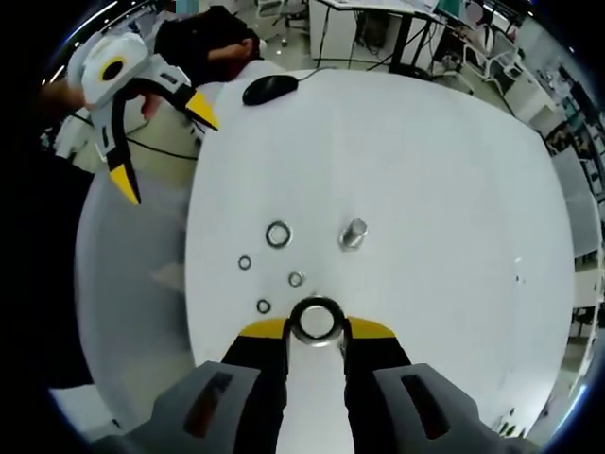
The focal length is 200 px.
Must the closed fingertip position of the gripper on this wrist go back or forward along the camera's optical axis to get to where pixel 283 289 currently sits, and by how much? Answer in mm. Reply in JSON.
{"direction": "forward", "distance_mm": 113}

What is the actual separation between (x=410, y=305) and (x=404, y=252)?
71 mm

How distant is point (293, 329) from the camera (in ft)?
0.40

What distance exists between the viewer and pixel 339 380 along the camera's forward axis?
0.684ft

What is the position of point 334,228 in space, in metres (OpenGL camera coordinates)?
(0.031, 0.004, -0.253)

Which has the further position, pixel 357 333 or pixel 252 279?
pixel 252 279

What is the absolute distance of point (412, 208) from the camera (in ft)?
0.84

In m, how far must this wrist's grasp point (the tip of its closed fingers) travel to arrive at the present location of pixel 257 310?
0.13

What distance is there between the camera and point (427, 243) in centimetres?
24.4

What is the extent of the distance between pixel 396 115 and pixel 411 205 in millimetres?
175

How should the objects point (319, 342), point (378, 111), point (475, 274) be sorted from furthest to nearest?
point (378, 111) → point (475, 274) → point (319, 342)

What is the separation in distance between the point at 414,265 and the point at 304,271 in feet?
0.47

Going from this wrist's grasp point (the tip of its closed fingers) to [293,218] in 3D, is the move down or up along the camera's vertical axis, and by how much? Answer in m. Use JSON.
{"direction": "up", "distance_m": 0.078}

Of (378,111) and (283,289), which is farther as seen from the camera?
(378,111)

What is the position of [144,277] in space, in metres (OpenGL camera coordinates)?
(-0.236, -0.066, -0.209)

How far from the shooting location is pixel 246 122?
0.984 ft

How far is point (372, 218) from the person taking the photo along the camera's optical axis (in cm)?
25.4

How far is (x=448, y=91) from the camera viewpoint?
315 mm

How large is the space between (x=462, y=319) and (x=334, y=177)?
0.29 meters

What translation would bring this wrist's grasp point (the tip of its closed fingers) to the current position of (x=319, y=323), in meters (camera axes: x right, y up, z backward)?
(0.008, -0.051, -0.102)

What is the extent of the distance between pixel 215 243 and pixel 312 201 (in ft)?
0.47

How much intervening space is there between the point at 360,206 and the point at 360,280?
95mm

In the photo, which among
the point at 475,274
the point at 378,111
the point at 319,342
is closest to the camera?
the point at 319,342

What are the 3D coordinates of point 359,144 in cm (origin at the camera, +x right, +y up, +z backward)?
(7.7, 13.3, -28.0)

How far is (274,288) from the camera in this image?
0.24m

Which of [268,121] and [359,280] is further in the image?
[268,121]

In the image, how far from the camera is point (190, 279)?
24.5 cm
